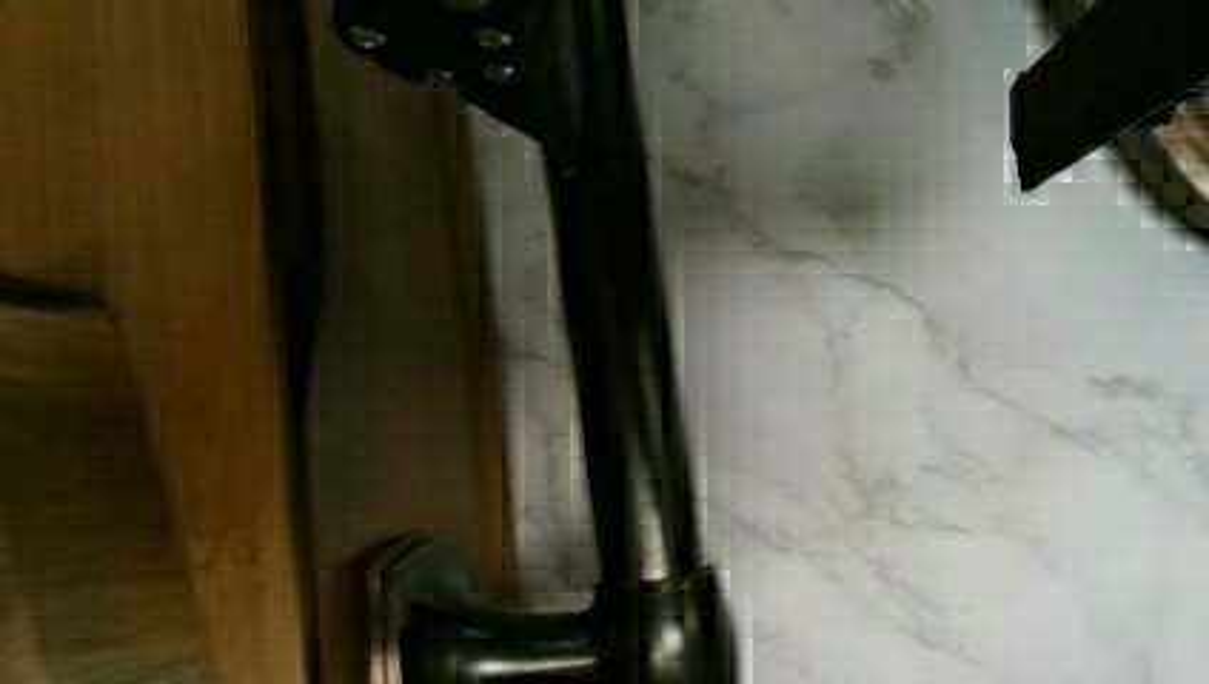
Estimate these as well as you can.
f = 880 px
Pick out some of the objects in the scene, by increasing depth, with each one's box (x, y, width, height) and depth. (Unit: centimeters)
1. wooden cabinet: [0, 0, 305, 684], 13.9 cm
2. glossy black object: [336, 0, 400, 684], 17.5 cm

